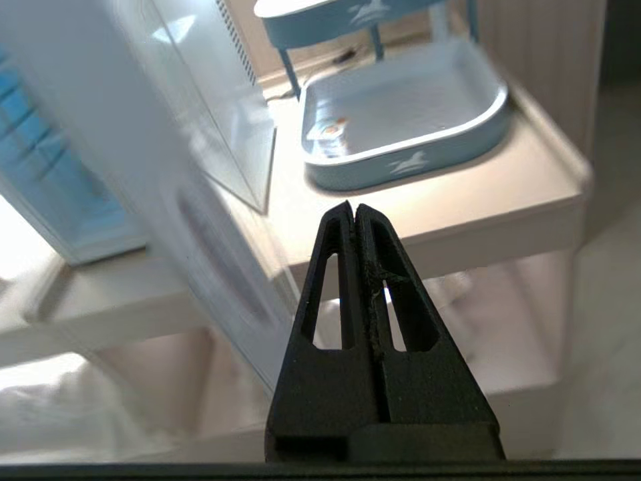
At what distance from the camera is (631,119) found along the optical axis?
71.96 inches

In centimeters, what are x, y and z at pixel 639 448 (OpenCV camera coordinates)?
(77.1, 50.3, 104.8)

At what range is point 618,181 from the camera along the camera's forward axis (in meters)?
1.631

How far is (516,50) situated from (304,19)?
0.704 m

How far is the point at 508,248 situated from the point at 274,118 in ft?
1.879

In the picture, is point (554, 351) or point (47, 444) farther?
point (47, 444)

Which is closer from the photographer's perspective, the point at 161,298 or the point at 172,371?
the point at 161,298

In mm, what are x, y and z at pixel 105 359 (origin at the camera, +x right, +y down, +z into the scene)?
(-406, 225, 816)

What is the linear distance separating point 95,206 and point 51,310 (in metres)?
0.202

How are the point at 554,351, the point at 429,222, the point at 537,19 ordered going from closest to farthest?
1. the point at 429,222
2. the point at 554,351
3. the point at 537,19

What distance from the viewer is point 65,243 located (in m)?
0.737

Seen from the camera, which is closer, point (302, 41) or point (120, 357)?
point (302, 41)

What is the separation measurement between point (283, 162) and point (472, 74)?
37.9cm

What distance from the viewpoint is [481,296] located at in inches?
40.79

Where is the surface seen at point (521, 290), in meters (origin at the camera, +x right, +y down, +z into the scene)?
(0.457, 0.114, 0.995)

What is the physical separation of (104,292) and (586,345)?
1.283 meters

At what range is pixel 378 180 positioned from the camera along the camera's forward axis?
26.48 inches

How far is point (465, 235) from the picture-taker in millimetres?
578

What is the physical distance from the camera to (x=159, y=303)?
662mm

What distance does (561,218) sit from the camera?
56.3cm

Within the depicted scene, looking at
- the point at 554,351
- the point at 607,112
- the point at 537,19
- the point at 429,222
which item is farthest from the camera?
the point at 607,112

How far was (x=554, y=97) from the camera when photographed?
3.840ft

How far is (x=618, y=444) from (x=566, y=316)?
0.654m
